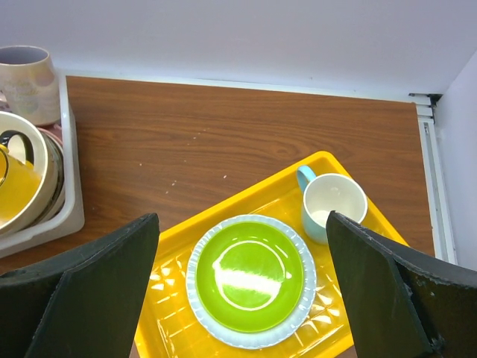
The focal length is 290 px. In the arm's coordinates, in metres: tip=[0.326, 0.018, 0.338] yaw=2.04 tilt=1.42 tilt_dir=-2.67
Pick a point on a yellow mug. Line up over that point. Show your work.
Yellow mug: pixel (19, 179)
Spot straight below the gripper: (259, 306)
Gap right in the picture ≈ -0.310 m
Gap up in the picture ≈ 0.143 m
Picture right, in the arm's axes = (cos(yaw), sin(yaw)) = (cos(2.04), sin(2.04)) = (-0.452, 0.892)
Picture up, in the arm's axes = (-sin(yaw), cos(yaw)) = (-0.892, -0.452)
Move = gap right × picture right + gap up × picture up = -0.310 × (-0.452, 0.892) + 0.143 × (-0.892, -0.452) = (0.013, -0.341) m
Goal = tip + move = (0.326, 0.018) + (0.013, -0.341) = (0.339, -0.323) m
Length of the move = √(0.013² + (-0.341)²) = 0.341 m
Lined up before moving (within 0.02 m)? 0.341 ≥ 0.02, so no
